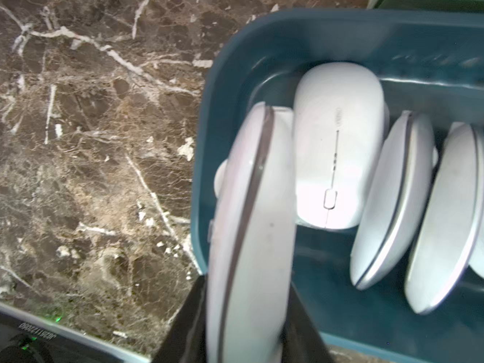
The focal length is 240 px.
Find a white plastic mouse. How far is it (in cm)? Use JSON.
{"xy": [400, 190], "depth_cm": 13.5}
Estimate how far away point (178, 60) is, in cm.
20.7
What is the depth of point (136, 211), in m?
0.229
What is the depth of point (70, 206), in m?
0.244
